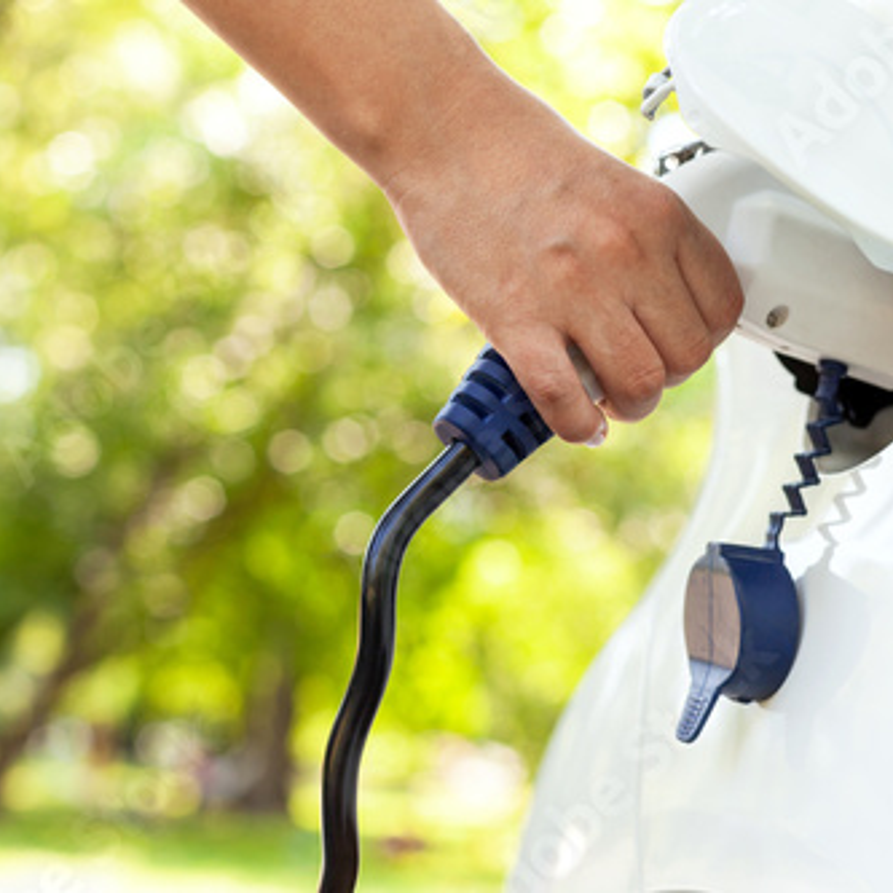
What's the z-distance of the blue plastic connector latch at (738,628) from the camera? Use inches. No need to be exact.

33in.

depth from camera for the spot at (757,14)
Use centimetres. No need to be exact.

84cm.

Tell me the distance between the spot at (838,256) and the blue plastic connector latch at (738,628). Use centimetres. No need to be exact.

15cm.

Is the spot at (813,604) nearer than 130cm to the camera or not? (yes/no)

Yes.

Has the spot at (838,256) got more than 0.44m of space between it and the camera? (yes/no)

Yes.

